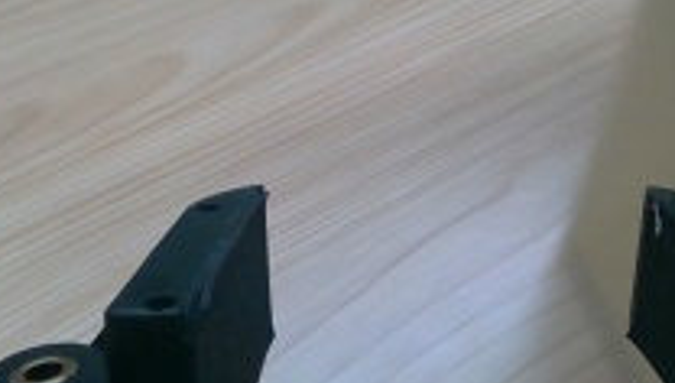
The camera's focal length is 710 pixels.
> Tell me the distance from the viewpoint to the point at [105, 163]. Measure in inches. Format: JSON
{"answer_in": 7.3}
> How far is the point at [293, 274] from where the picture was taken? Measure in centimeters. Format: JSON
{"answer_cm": 16.3}
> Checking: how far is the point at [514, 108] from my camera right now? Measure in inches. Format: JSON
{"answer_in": 8.0}
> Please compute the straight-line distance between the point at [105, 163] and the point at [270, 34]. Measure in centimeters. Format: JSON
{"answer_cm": 6.8}
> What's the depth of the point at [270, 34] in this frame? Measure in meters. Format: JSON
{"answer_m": 0.222}
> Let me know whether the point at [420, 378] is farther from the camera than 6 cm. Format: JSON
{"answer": true}
